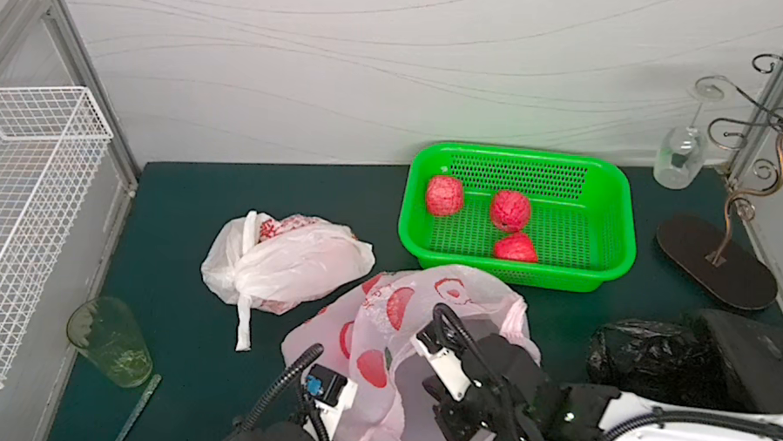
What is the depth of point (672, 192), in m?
1.010
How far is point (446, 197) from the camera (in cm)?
112.0
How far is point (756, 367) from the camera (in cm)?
85.3
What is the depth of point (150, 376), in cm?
95.6
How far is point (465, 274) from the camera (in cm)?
89.4
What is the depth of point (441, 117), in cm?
118.1
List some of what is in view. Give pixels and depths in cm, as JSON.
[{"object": "white plastic bag", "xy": [278, 267], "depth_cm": 94.8}, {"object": "clear glass bottle", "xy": [680, 159], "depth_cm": 97.6}]
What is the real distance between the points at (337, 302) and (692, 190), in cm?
57.9
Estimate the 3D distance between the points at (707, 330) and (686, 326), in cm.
6.3
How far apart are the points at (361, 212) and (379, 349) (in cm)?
28.1
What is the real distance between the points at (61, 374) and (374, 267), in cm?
52.8
